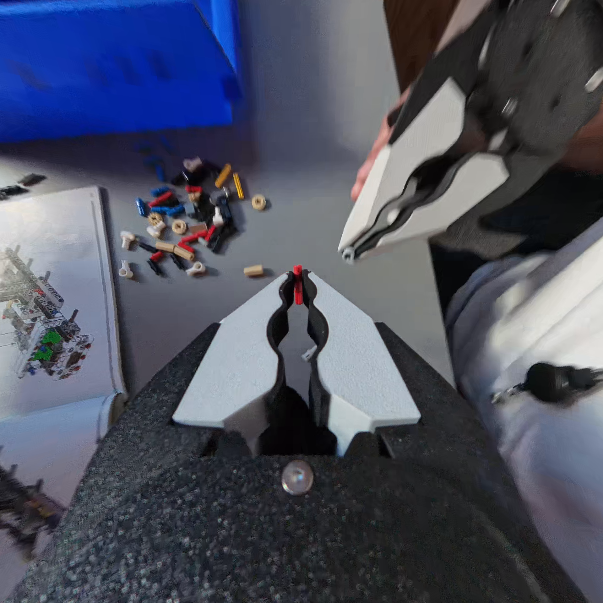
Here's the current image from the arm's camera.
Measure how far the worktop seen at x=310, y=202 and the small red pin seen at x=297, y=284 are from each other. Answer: 14.3 cm
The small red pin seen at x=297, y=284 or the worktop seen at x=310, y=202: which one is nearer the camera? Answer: the small red pin
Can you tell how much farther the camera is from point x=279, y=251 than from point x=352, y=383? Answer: 16.0 cm
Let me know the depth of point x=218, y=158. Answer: 24.3 cm
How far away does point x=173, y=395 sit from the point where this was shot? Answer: 6.9 cm
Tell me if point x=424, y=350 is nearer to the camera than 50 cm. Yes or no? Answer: yes
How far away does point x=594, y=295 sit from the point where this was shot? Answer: 19.3 cm
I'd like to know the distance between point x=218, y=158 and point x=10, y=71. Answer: 14.0 cm
